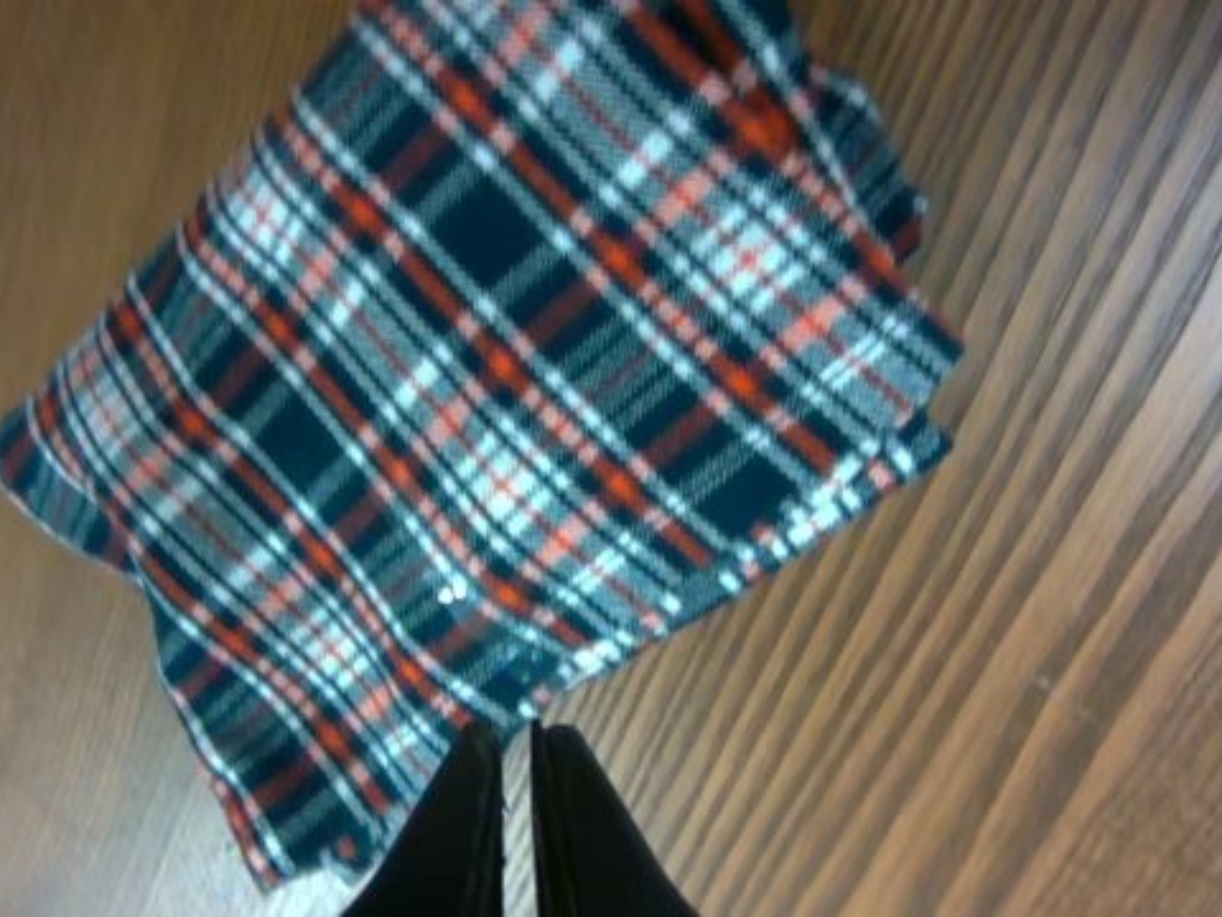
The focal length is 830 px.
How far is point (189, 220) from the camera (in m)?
0.222
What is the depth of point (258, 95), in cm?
24.7
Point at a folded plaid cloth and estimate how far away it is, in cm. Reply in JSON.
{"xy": [495, 385], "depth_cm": 19.3}
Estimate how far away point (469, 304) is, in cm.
19.2
